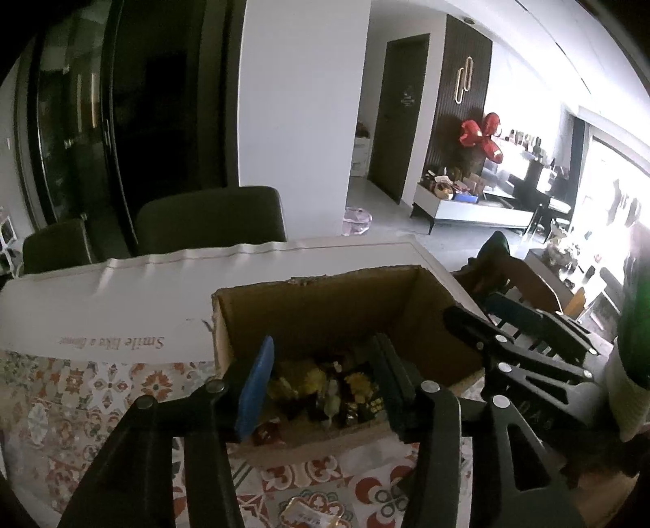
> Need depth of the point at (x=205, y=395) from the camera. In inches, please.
2.8 in
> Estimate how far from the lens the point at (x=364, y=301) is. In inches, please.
11.1 in
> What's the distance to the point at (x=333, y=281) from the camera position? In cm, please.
24.8 cm
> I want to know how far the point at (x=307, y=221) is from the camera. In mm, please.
1421 mm
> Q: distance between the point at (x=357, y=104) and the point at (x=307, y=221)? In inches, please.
28.4 in
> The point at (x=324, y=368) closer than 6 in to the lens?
no
